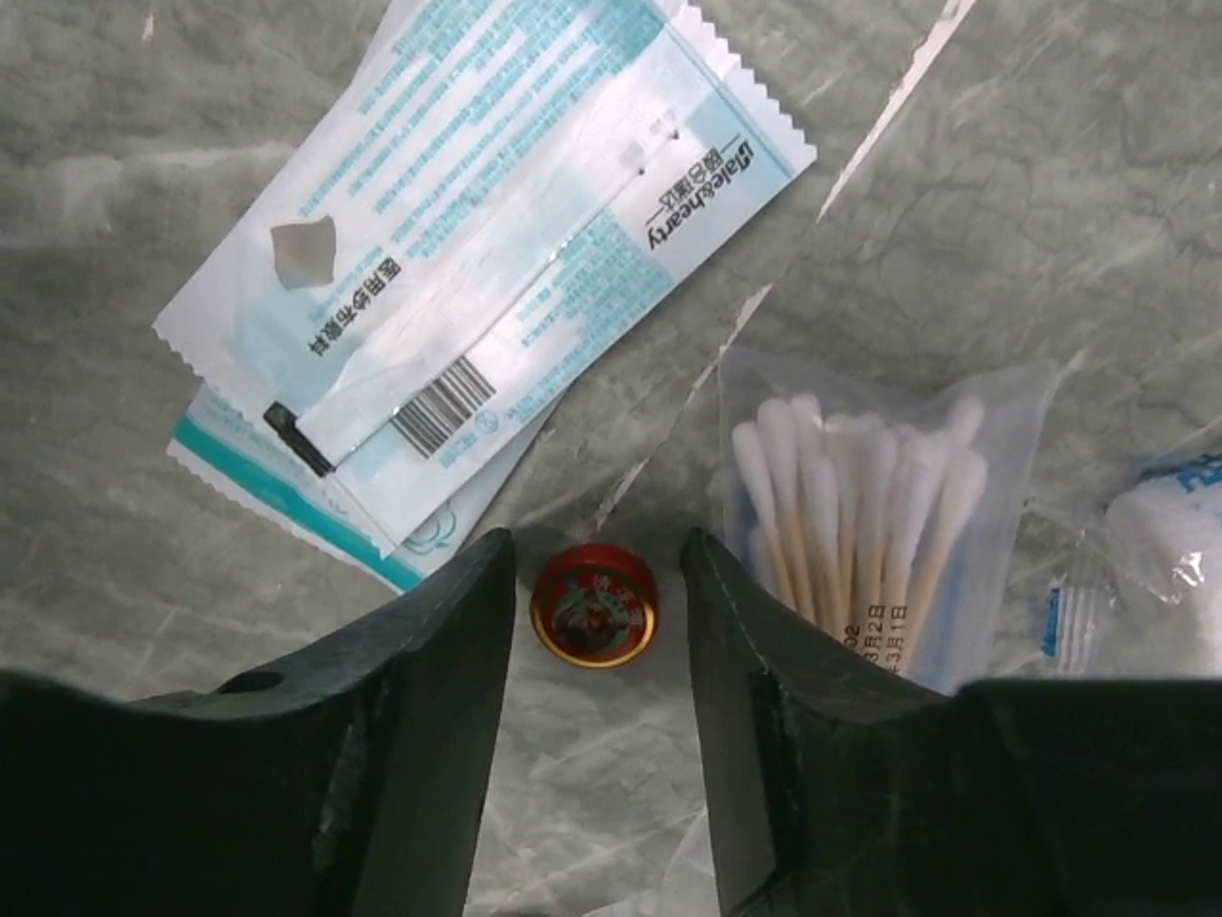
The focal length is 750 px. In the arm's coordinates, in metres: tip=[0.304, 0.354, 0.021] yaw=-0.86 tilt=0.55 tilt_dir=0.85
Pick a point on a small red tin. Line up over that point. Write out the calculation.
Small red tin: at (596, 593)
Where the gripper would land: (598, 547)
Offset right in the image ≈ 0.001 m
Offset up in the image ≈ -0.007 m
Image right, in the arm's axes = (cos(yaw), sin(yaw)) = (cos(-0.86), sin(-0.86)) = (0.652, -0.758)
Image up, in the arm's axes = (-sin(yaw), cos(yaw)) = (0.758, 0.652)
Move = offset right * image right + offset up * image up = 0.001 * (0.652, -0.758) + (-0.007) * (0.758, 0.652) = (-0.005, -0.005) m
New position = tip + move = (0.304, 0.354) + (-0.005, -0.005) = (0.299, 0.349) m
Distance to move = sqrt((-0.005)^2 + (-0.005)^2) = 0.007 m
Lined up before the move (within 0.02 m)? 0.007 < 0.02, so yes
